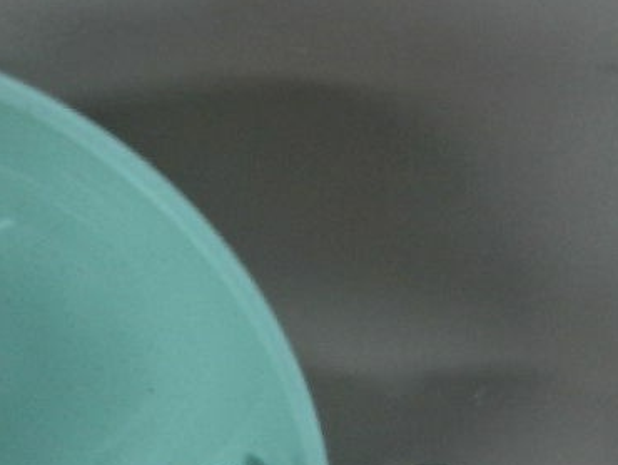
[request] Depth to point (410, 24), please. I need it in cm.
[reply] about 17.1 cm
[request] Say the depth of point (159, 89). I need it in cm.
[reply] about 16.9 cm
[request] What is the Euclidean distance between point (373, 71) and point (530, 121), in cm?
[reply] about 3.7 cm
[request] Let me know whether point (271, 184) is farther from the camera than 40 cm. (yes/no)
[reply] no
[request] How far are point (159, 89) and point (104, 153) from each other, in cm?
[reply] about 1.9 cm
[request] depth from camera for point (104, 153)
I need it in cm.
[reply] about 16.4 cm
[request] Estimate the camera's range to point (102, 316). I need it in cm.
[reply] about 16.9 cm
